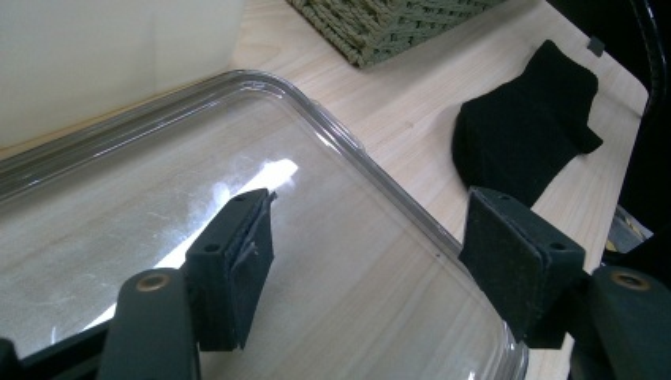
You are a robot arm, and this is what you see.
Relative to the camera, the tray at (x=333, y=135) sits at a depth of 19 cm.
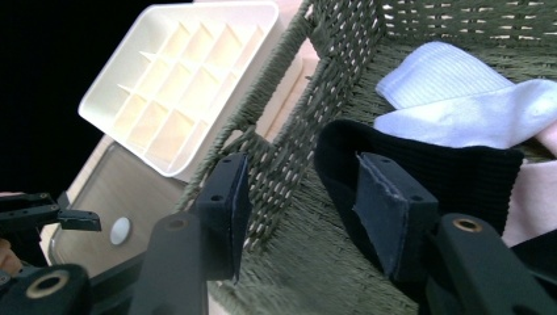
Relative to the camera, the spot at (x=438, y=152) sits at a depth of 14 cm.
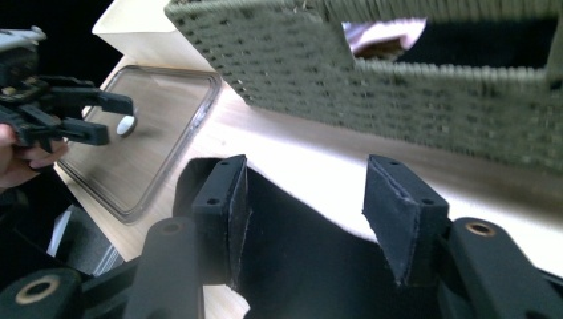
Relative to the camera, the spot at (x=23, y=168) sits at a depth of 34 cm.
